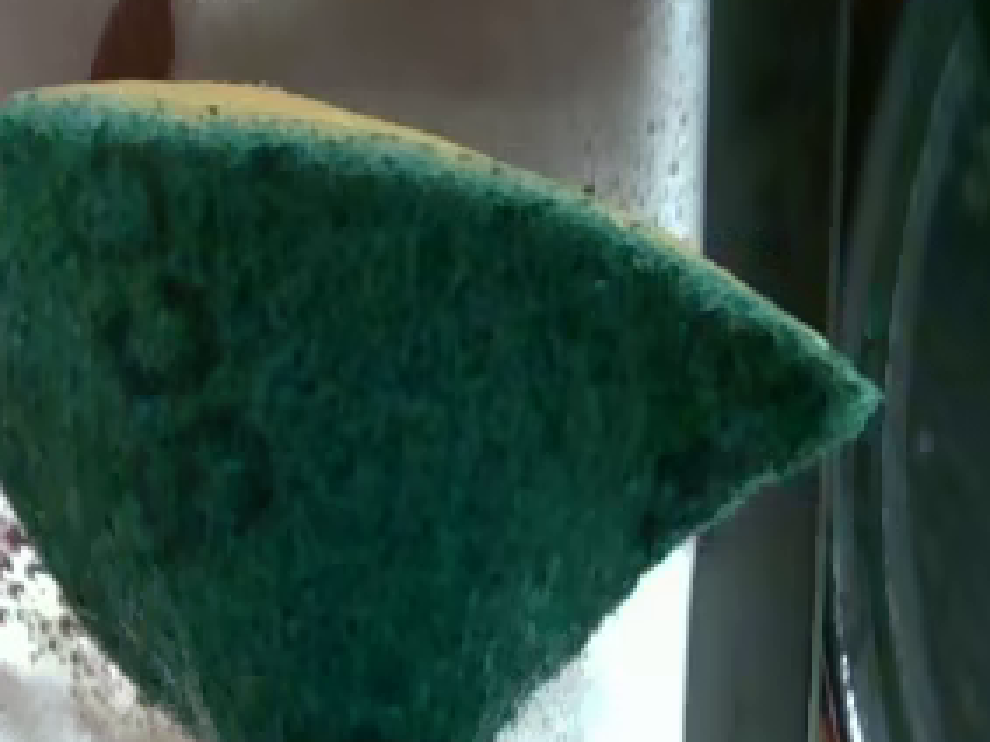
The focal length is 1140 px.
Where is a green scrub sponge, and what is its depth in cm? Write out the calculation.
Position in the image: (344, 446)
Edge pixels: (23, 95), (590, 637)
Span in pixels = sqrt((590 - 23)^2 + (637 - 95)^2) = 784 px
Physical span: about 5.3 cm
Distance = focal length * physical span / span in pixels = 1140 * 5.3 / 784 = 7.7 cm
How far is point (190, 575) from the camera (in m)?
0.075
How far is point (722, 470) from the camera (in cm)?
7.3
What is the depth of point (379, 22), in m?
0.151
